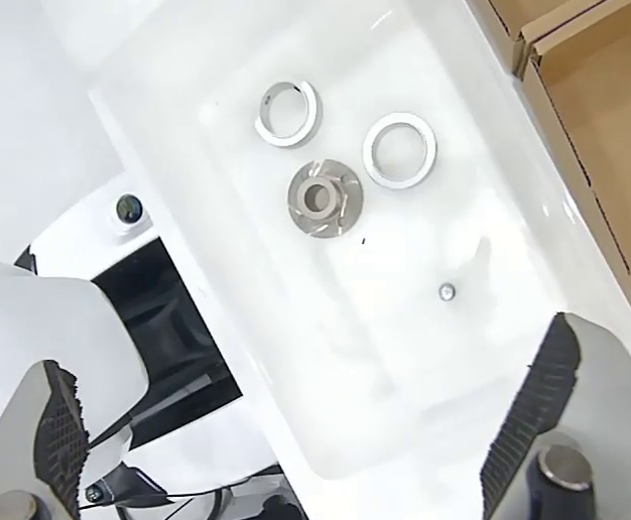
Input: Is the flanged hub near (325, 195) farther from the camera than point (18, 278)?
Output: No.
